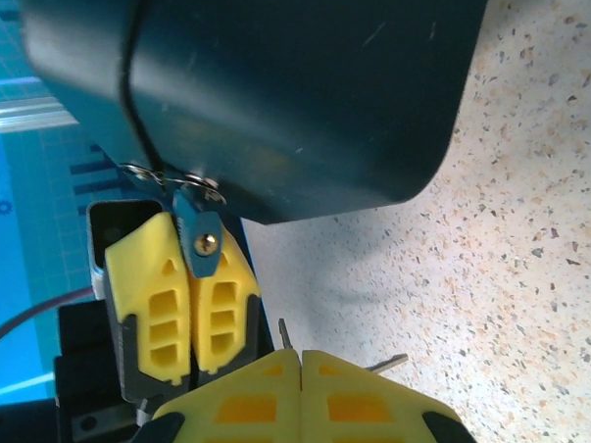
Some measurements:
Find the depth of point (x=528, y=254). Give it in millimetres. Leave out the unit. 130
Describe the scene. A large, dark, smooth-sided object fills the top of the view, resting by a pale speckled surface. Yellow gripper fingers at the left are at a small blue piece with a brass-coloured round part, near some metal loops. Another pair of yellow fingers reaches in from the bottom edge, with thin metal pieces near their tips.
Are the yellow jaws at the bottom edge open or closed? The yellow jaws at the bottom edge are closed together.
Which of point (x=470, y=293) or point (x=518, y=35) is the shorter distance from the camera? point (x=518, y=35)
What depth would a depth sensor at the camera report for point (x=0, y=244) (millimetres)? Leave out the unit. 703
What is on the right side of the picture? It is a pale, speckled surface that looks like a tabletop.
